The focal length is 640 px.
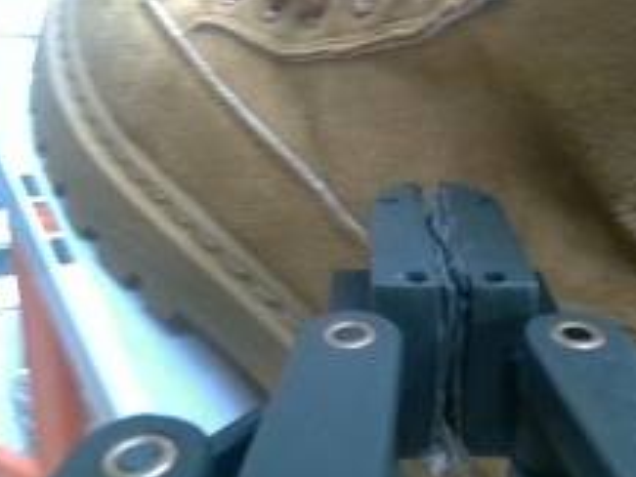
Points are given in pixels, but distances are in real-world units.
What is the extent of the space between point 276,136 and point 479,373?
8.6 centimetres

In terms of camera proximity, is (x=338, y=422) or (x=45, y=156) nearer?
(x=338, y=422)

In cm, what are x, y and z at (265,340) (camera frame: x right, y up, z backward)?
(-1.2, -2.4, -15.3)

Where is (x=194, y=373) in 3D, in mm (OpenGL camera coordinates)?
(-30, -34, -163)

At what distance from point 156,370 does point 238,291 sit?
29 mm

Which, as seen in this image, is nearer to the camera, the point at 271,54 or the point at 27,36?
the point at 271,54

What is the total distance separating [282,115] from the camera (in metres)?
0.154

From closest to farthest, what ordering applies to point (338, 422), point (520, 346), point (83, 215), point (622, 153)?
point (338, 422) < point (520, 346) < point (622, 153) < point (83, 215)

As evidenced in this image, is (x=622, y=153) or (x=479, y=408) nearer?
(x=479, y=408)

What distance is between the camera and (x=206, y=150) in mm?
161

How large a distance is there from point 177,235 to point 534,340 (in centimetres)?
10.8

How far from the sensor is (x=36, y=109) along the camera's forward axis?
0.197 m

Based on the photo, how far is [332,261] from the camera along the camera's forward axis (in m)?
0.149

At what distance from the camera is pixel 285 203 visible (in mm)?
153

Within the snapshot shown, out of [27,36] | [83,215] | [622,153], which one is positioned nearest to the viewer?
[622,153]

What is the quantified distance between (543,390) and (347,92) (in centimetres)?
9.6

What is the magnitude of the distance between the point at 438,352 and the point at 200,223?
0.091 metres

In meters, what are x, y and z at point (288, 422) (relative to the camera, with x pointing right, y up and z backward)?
(-0.003, -0.018, -0.062)

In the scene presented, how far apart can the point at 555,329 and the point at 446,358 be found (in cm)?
1.7

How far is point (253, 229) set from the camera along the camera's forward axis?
0.516ft

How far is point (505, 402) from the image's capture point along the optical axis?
0.084 meters

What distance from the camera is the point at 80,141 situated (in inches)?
6.96

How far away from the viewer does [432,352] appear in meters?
0.085
